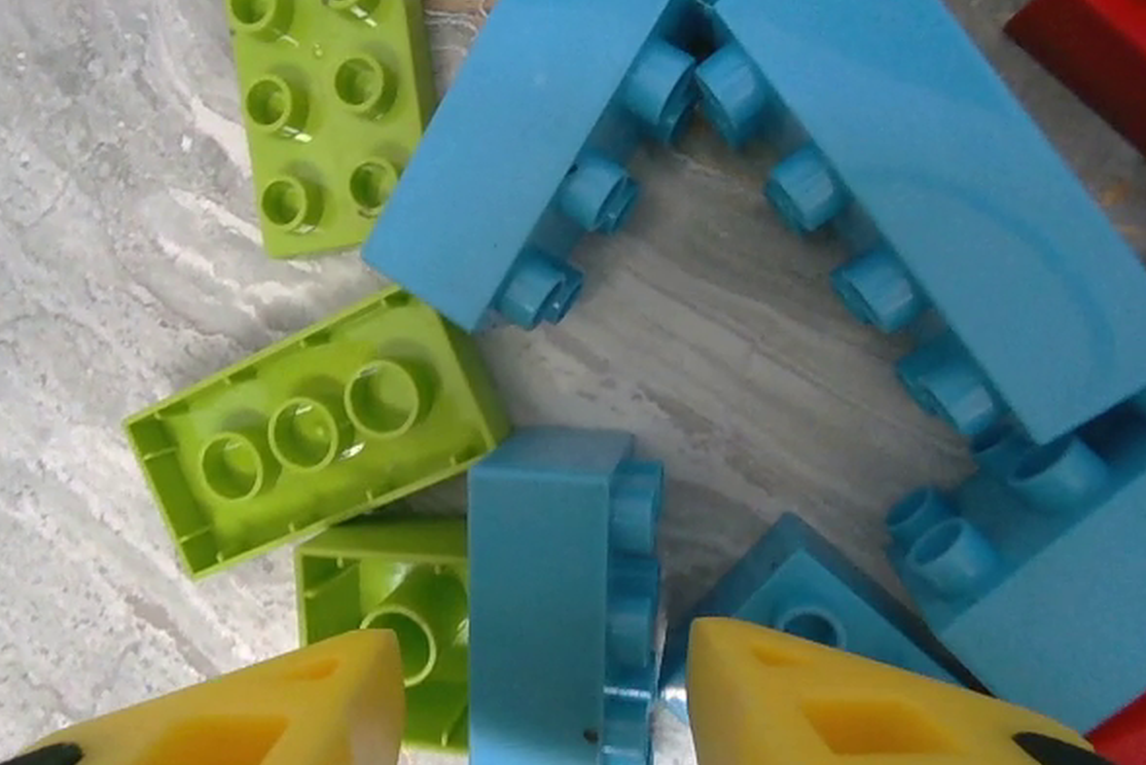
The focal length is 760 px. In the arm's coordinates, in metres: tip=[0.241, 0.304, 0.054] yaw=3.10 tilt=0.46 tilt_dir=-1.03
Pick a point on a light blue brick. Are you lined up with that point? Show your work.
Light blue brick: at (545, 565)
Spot straight below the gripper: (559, 635)
Gap right in the picture ≈ -0.001 m
Gap up in the picture ≈ 0.009 m
Picture right, in the arm's axes = (cos(yaw), sin(yaw)) = (cos(3.10), sin(3.10)) = (-0.999, 0.042)
Picture up, in the arm's axes = (-sin(yaw), cos(yaw)) = (-0.042, -0.999)
Move = gap right · picture right + gap up · picture up = -0.001 · (-0.999, 0.042) + 0.009 · (-0.042, -0.999) = (0.001, -0.009) m
New position = tip + move = (0.241, 0.304) + (0.001, -0.009) = (0.242, 0.295) m
Length of the move = √(0.001² + (-0.009)²) = 0.009 m
Lined up (within 0.02 m)? 0.009 < 0.02, so yes
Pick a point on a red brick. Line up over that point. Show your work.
Red brick: at (1096, 2)
Spot straight below the gripper: (559, 635)
Gap right in the picture ≈ 0.065 m
Gap up in the picture ≈ 0.079 m
Picture right, in the arm's axes = (cos(yaw), sin(yaw)) = (cos(3.10), sin(3.10)) = (-0.999, 0.042)
Picture up, in the arm's axes = (-sin(yaw), cos(yaw)) = (-0.042, -0.999)
Move = gap right · picture right + gap up · picture up = 0.065 · (-0.999, 0.042) + 0.079 · (-0.042, -0.999) = (-0.068, -0.076) m
New position = tip + move = (0.241, 0.304) + (-0.068, -0.076) = (0.173, 0.228) m
Length of the move = √((-0.068)² + (-0.076)²) = 0.102 m
Lined up before moving (within 0.02 m)? 0.102 ≥ 0.02, so no
